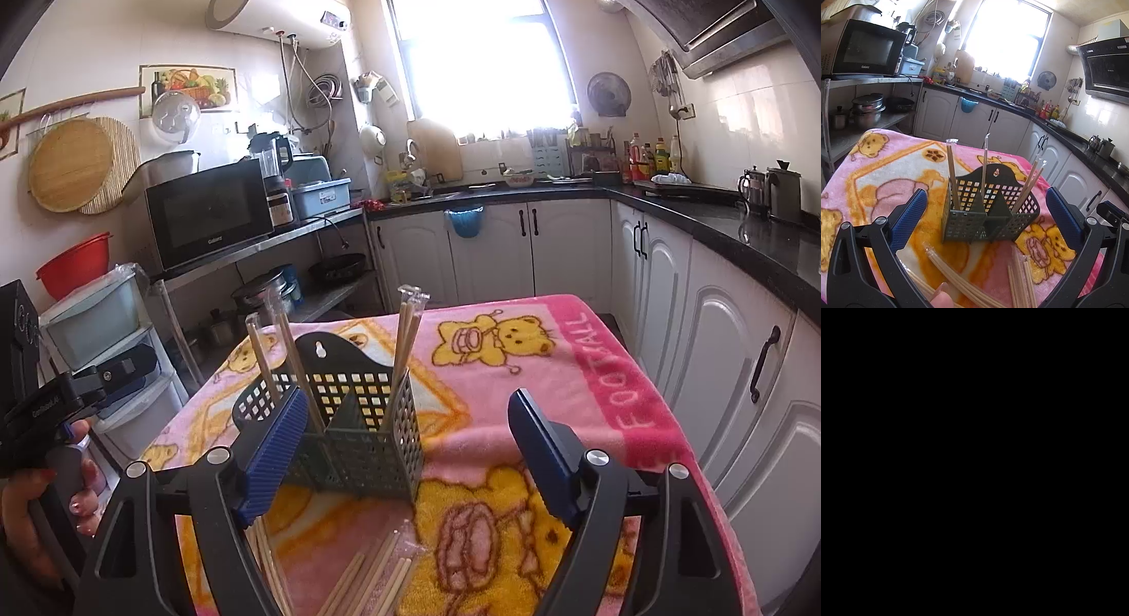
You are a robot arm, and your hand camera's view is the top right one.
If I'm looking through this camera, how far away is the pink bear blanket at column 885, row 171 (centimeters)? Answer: 37.5 cm
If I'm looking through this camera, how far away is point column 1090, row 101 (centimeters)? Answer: 123.5 cm
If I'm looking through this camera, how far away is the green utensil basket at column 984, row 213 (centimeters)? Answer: 22.7 cm
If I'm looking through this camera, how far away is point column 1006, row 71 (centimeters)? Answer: 188.0 cm
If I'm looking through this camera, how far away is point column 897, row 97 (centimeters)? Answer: 139.9 cm
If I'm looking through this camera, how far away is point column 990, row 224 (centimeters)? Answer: 25.5 cm
